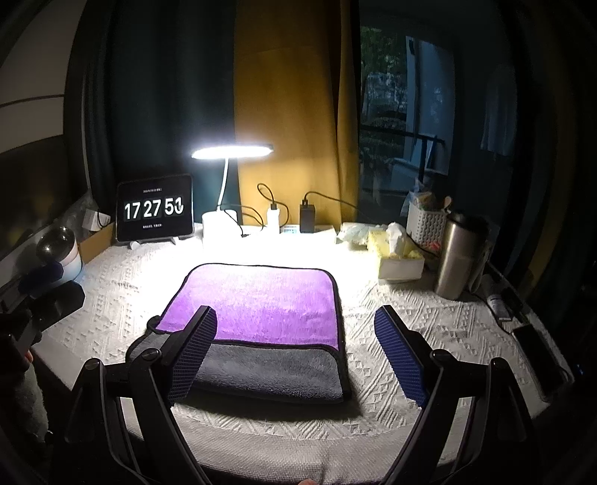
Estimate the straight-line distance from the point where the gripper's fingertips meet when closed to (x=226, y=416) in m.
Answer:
0.198

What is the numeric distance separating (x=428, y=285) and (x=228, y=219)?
1.660 feet

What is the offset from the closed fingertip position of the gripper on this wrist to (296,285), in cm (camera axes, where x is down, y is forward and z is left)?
(4.4, 30.5, 0.0)

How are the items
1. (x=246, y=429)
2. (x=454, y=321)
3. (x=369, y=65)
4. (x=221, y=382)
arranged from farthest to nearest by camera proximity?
(x=369, y=65)
(x=454, y=321)
(x=221, y=382)
(x=246, y=429)

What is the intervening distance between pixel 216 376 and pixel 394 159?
2758 millimetres

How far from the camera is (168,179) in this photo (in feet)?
1.908

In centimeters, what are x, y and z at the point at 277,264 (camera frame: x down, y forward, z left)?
(4.5, 50.6, 4.0)

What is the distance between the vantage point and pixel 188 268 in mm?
475

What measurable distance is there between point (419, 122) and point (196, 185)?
2454 mm

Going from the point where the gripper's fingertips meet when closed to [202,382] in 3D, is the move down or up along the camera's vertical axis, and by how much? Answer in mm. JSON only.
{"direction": "down", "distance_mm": 130}

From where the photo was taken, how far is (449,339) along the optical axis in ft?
0.945

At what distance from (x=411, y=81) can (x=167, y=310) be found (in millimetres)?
2716

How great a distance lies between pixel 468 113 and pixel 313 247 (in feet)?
6.822

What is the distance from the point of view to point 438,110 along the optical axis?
175.1 centimetres

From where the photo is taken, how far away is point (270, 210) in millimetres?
579

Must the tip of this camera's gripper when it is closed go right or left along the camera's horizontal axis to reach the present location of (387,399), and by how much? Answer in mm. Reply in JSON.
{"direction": "right", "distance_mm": 112}

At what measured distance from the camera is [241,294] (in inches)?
15.90

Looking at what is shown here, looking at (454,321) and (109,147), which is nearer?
(454,321)

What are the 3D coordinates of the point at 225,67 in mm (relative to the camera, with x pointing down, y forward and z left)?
(-474, 465, 188)

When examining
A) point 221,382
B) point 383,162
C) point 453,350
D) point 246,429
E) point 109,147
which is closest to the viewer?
point 246,429

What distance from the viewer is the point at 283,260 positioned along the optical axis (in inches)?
20.52

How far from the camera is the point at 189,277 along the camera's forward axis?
44.3 cm

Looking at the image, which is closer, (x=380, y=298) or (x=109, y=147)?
(x=380, y=298)

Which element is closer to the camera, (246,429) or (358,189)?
(246,429)

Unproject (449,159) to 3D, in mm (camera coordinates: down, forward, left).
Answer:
(-837, 1816, -1530)

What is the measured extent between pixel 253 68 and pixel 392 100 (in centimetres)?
211.5

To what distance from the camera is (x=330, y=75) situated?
0.424m
